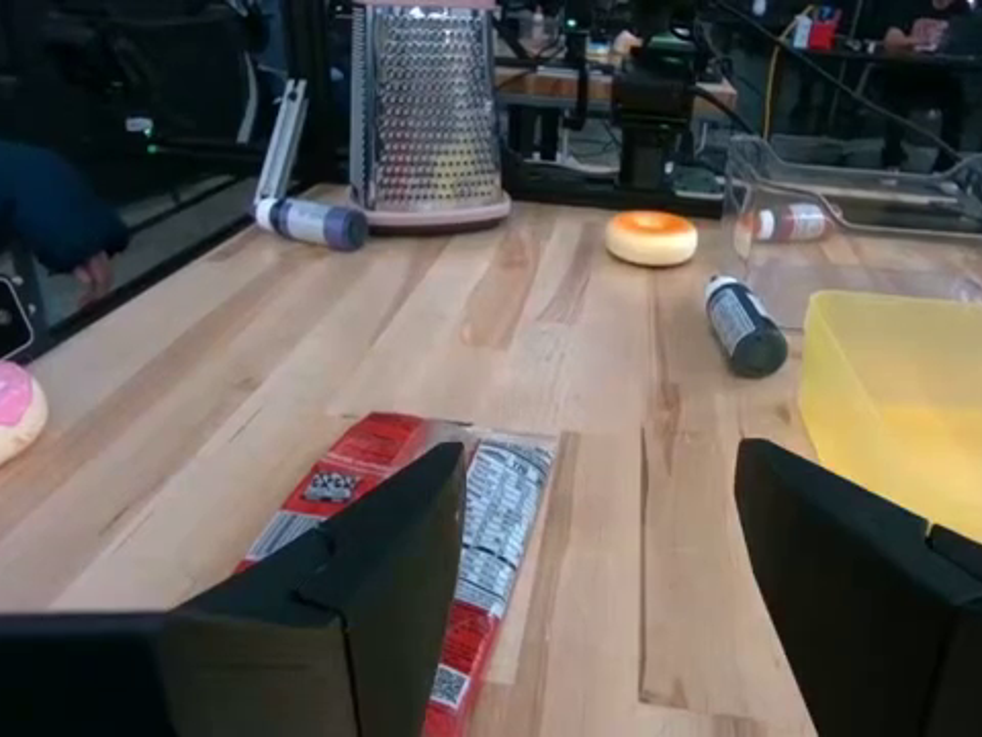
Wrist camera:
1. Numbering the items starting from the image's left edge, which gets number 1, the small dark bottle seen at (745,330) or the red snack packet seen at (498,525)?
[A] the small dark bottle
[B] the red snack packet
[B]
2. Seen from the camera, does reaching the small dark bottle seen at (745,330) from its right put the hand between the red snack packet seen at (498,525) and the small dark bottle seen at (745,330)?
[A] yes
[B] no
[B]
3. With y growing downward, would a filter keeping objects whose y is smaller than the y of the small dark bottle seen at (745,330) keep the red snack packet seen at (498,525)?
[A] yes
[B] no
[B]
